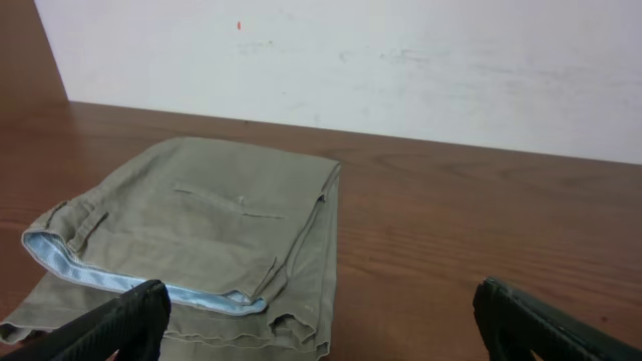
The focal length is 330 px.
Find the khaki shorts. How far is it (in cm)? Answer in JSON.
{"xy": [201, 226], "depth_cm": 31.4}
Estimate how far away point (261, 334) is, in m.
0.248
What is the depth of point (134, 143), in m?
0.502
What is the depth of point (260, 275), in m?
0.268
